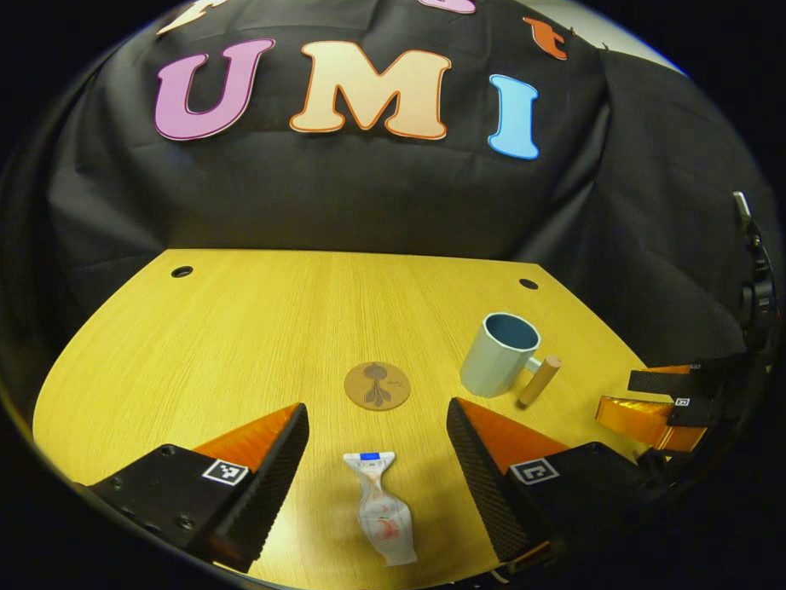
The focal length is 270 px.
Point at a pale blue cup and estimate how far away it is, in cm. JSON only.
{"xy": [499, 354], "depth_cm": 26.8}
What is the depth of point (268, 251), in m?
0.65
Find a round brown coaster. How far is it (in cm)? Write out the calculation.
Pixel: (378, 385)
Endpoints: (343, 386), (410, 386)
Size in pixels = 410 − 343 = 67 px
Physical size ≈ 8.5 cm
Distance = focal length × physical size / size in pixels = 270 × 8.5 / 67 = 34.3 cm
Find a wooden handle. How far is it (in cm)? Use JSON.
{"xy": [539, 380], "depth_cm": 25.1}
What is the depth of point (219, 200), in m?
0.54
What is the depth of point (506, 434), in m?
0.10
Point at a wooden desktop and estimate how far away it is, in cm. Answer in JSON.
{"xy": [244, 337], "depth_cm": 37.3}
